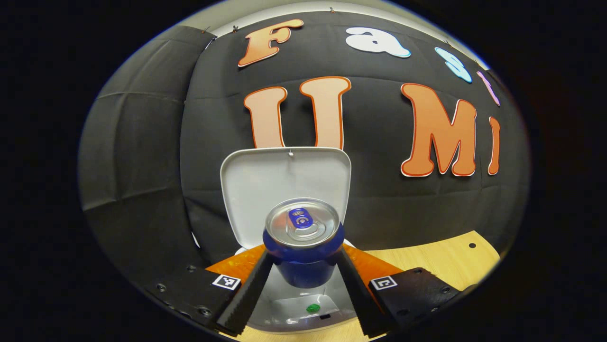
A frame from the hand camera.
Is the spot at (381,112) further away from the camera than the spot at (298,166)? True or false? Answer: true
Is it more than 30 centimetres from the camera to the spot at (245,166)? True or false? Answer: false
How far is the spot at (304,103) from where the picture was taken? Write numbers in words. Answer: forty centimetres
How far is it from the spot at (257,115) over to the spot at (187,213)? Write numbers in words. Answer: fifty-nine centimetres
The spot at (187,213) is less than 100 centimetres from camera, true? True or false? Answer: true
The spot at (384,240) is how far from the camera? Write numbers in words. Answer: forty-eight centimetres
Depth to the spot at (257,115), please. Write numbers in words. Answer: forty-five centimetres
